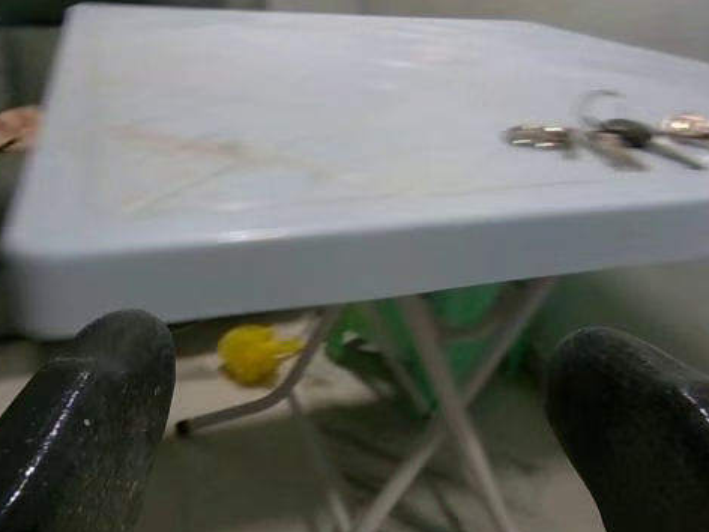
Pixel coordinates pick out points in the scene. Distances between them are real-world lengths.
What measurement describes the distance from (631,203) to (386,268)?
15.1 cm

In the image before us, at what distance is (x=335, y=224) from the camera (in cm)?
28.0

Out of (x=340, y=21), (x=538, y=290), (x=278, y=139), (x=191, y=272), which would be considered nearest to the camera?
(x=191, y=272)

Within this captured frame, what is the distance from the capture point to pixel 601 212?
0.338 m

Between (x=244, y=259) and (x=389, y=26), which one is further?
(x=389, y=26)

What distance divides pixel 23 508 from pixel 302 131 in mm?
371

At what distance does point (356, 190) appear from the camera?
320mm

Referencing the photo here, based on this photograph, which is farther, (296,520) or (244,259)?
(296,520)

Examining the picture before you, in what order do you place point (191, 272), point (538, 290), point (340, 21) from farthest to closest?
point (340, 21) → point (538, 290) → point (191, 272)

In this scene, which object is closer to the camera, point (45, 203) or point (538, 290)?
point (45, 203)

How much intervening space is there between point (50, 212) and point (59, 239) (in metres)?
0.028

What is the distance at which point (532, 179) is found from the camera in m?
0.357

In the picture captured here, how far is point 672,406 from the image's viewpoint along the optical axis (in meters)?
0.075

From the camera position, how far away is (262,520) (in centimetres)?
95.9

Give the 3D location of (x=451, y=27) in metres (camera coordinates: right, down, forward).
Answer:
(0.135, -0.334, 0.882)

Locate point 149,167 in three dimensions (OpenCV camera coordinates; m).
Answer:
(-0.110, -0.053, 0.325)

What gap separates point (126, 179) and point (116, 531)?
0.851 feet

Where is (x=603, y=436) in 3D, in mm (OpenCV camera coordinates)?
(36, 25, 88)

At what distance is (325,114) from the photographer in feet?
1.466

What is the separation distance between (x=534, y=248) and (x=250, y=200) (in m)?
0.150

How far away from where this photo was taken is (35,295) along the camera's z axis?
24.0 cm

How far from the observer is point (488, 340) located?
70.4cm
